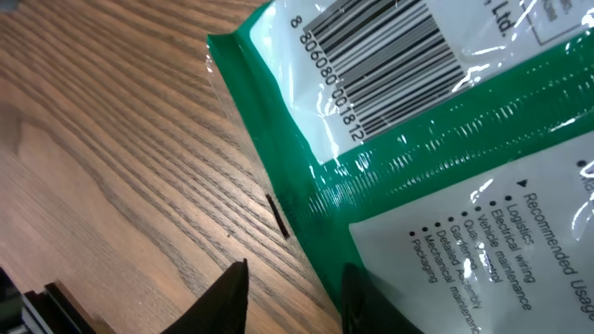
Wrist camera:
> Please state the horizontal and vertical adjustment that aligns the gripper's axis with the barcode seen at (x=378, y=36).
right by 2.6 centimetres, up by 6.9 centimetres
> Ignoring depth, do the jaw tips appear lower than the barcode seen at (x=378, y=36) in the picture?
yes
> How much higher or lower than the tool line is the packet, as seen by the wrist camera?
up by 5.1 centimetres
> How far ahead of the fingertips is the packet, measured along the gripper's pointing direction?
~1.8 centimetres
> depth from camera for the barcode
~9.2 centimetres
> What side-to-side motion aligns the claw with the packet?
right by 3.6 centimetres
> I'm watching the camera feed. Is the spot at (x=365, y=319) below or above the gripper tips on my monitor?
below
